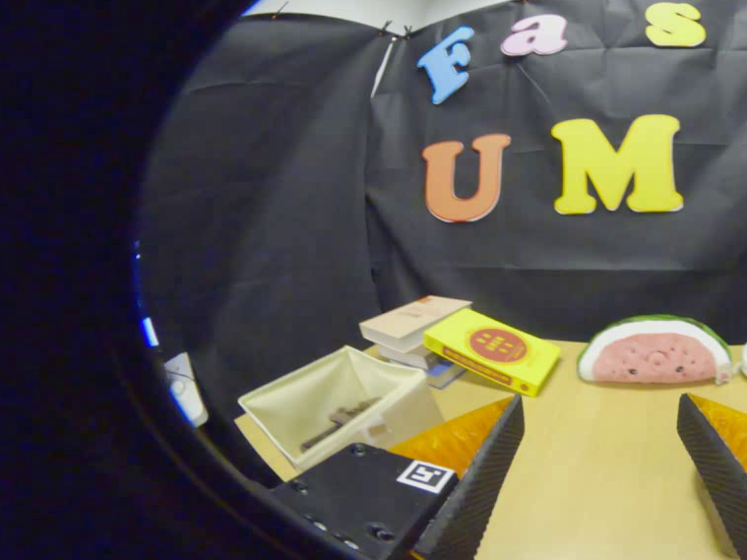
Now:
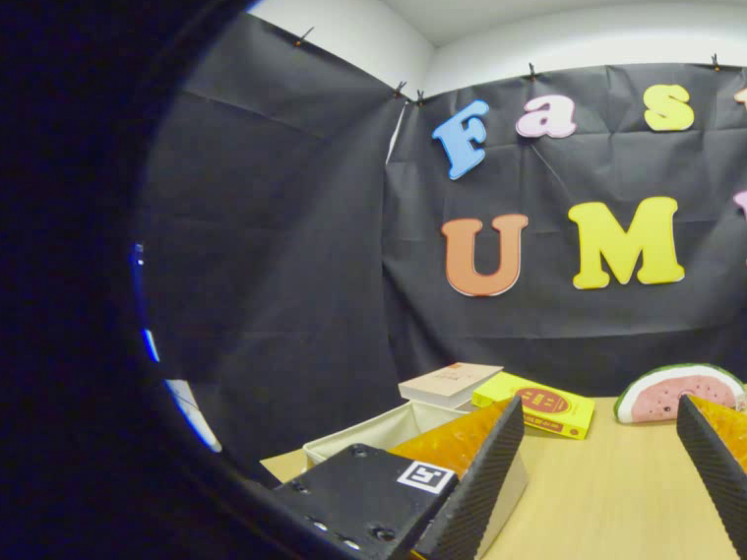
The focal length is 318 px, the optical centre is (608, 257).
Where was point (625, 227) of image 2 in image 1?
[616, 147]
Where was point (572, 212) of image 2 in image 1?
[556, 128]
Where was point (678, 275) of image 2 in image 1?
[675, 204]
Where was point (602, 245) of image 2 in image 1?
[589, 166]
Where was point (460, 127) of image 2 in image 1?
[444, 53]
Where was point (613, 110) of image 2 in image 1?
[610, 26]
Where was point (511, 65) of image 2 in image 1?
out of view
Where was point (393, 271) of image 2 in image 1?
[375, 200]
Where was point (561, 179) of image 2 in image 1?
[547, 96]
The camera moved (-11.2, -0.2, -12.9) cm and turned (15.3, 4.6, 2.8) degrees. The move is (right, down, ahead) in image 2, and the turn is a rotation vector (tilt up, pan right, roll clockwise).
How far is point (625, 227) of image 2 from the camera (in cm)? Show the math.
In image 1: (616, 147)
Lens distortion: too large to triangulate
Depth by eye ~ 101.8 cm
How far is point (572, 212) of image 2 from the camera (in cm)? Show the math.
In image 1: (556, 128)
Lens distortion: too large to triangulate
Depth by eye ~ 103.6 cm
